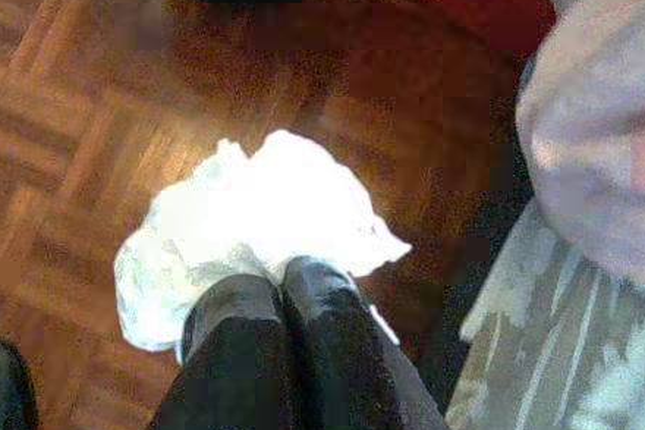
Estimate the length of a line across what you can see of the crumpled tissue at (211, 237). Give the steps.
Real span ~ 5.3 cm
Opposite edges: (114, 274), (359, 183)
Apparent span = sqrt((359 - 114)**2 + (274 - 183)**2) = 261 px
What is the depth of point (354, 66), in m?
0.682
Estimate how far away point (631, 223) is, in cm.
24.8
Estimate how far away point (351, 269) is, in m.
0.113
